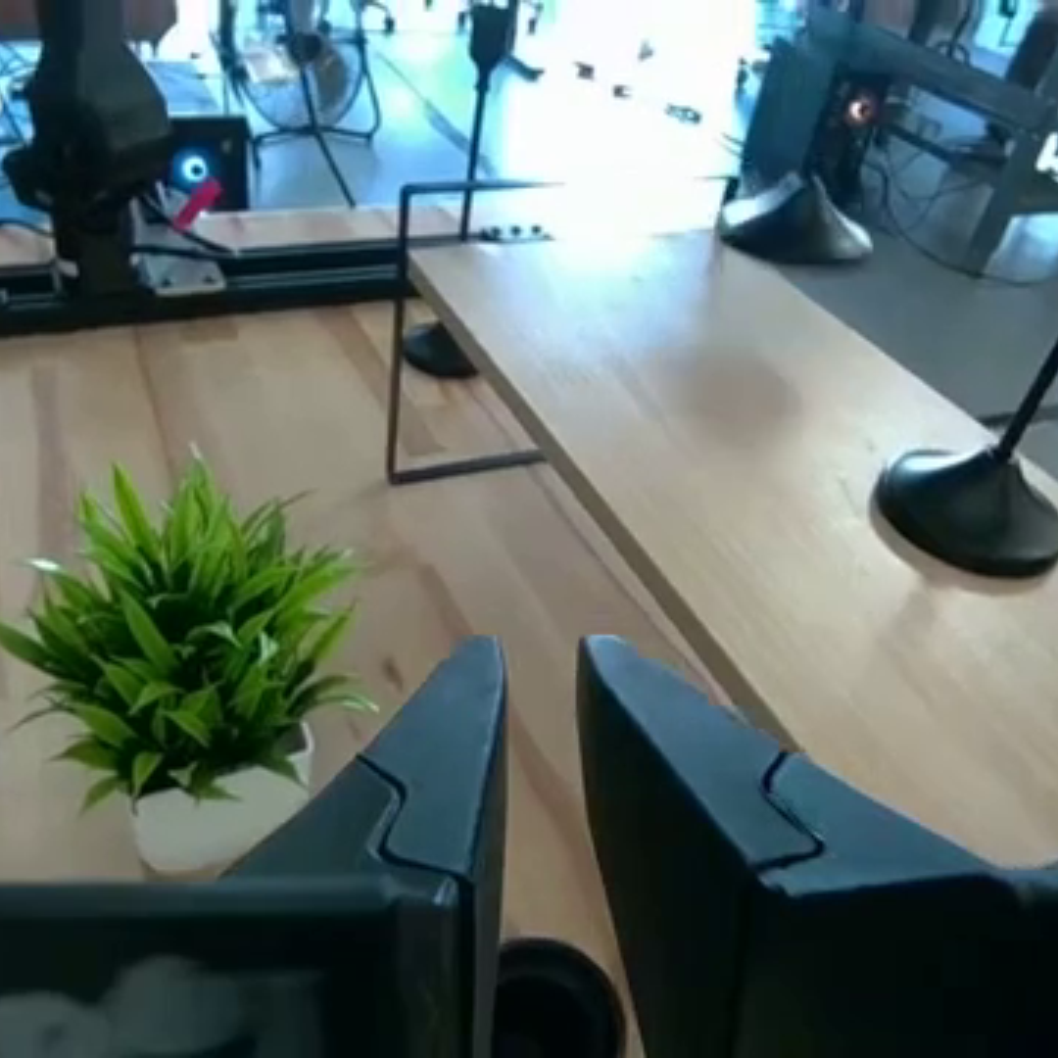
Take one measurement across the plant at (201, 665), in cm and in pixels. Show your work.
Real size ~ 10.5 cm
Endpoints: (82, 531), (289, 764)
Size in pixels = sqrt((289 - 82)**2 + (764 - 531)**2) = 312 px
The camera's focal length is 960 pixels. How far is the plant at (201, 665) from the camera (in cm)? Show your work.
Distance from the camera = focal length * real size / size in pixels = 960 * 10.5 / 312 = 32.3 cm
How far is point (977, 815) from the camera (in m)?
0.257
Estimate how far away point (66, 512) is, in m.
0.531
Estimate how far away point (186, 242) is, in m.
0.743
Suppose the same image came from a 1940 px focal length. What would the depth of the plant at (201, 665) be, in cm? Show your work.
Distance from the camera = focal length * real size / size in pixels = 1940 * 10.5 / 312 = 65.3 cm
